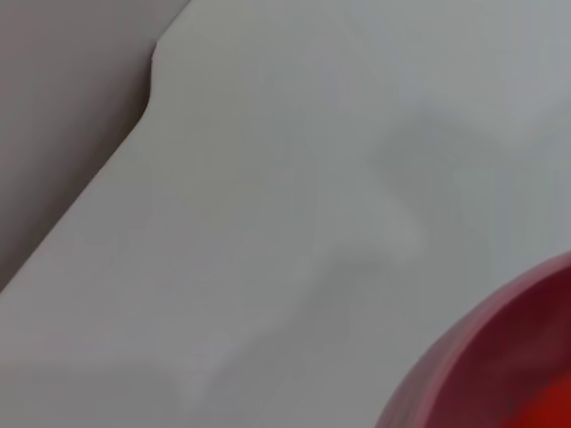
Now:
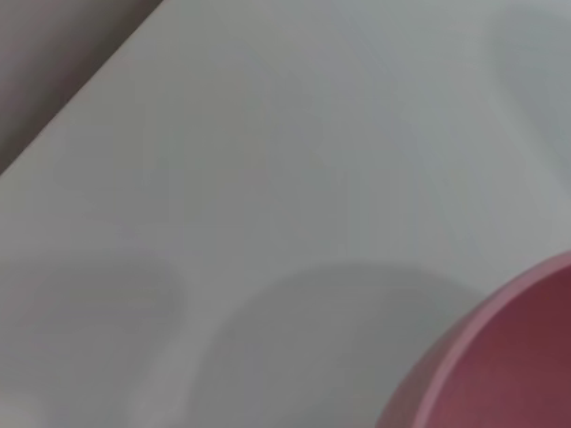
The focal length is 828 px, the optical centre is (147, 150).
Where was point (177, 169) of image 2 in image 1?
[87, 388]
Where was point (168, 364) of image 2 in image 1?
out of view
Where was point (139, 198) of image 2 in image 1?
[49, 423]
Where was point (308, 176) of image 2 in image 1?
[216, 387]
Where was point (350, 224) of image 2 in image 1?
out of view
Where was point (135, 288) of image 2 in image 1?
out of view
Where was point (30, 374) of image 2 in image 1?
out of view
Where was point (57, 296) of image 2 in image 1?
out of view
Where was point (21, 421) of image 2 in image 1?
out of view
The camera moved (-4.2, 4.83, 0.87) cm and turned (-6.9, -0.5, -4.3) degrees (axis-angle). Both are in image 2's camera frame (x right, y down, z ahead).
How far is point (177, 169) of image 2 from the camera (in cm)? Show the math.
Match in image 1: (87, 388)
Lens distortion: small
Corrected for the turn = (87, 388) rotated by (6.9, 0.5, 4.3) degrees = (82, 278)
Parallax in y = 278 − 169 = 109 px
Pixels from centre = 278 − 150 = 128 px
Depth = (focal length × move down − pixels from centre × move ahead) / parallax = (828 × 4.83 − 128 × 0.87) / 109 = (3999.24 − 111.36) / 109 = 3887.88 / 109 = 35.7 cm
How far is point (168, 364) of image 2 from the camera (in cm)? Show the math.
Match in image 1: out of view, so can't triangulate
Depth ≈ 32.1 cm
